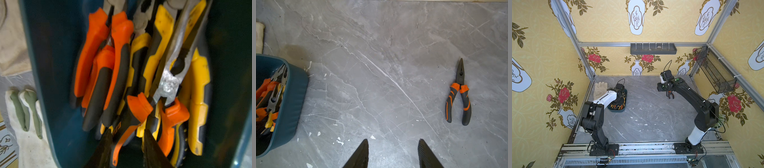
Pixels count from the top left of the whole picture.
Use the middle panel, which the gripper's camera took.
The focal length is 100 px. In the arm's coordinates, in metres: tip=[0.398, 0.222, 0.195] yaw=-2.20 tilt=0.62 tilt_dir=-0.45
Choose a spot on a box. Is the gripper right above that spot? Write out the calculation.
Box: pixel (292, 98)
Where the gripper would land: (399, 118)
Gap right in the image ≈ -0.291 m
Gap up in the image ≈ 0.045 m
Image right, in the arm's axes = (cos(yaw), sin(yaw)) = (cos(-2.20), sin(-2.20)) = (-0.589, -0.808)
Image up, in the arm's axes = (-sin(yaw), cos(yaw)) = (0.808, -0.589)
Move = gap right × image right + gap up × image up = -0.291 × (-0.589, -0.808) + 0.045 × (0.808, -0.589) = (0.208, 0.209) m
Goal = tip + move = (0.398, 0.222) + (0.208, 0.209) = (0.606, 0.431) m
Length of the move = √(0.208² + 0.209²) = 0.295 m
Lined up (within 0.02 m)? 0.295 ≥ 0.02, so no
